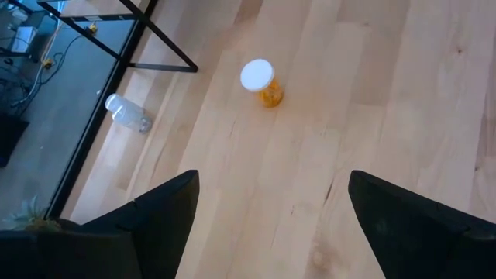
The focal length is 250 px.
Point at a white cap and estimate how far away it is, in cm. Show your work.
Position in the image: (257, 73)
Edges: (244, 87), (269, 62)
Apparent size = √((269 - 244)² + (87 - 62)²) = 35 px
Physical size ≈ 4.6 cm
Distance = focal length × physical size / apparent size = 250 × 4.6 / 35 = 32.9 cm
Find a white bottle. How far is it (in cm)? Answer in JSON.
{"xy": [129, 116], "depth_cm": 43.9}
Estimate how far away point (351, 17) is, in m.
0.38
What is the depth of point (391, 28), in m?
0.35
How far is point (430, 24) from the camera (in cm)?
32.8
